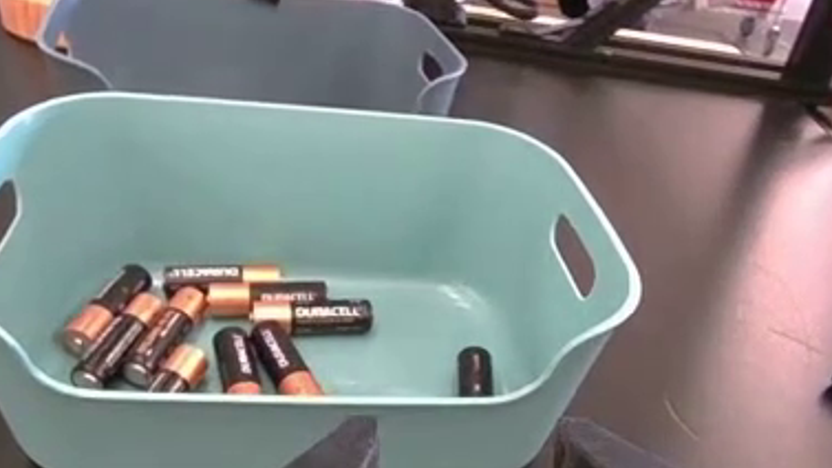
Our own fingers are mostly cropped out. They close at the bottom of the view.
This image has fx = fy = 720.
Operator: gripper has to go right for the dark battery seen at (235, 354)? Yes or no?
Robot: no
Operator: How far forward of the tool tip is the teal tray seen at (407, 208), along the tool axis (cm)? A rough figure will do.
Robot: 24 cm
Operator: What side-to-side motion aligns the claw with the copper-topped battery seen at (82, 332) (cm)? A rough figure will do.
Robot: left by 14 cm
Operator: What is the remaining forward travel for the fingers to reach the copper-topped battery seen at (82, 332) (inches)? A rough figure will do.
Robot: 7 in
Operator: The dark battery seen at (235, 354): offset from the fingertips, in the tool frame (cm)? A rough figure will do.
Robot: left by 8 cm, then down by 6 cm, then forward by 18 cm
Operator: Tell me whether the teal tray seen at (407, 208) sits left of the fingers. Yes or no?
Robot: yes
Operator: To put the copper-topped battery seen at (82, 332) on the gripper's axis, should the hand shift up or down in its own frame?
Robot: down
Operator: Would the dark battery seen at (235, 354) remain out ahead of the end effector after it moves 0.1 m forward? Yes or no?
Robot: yes
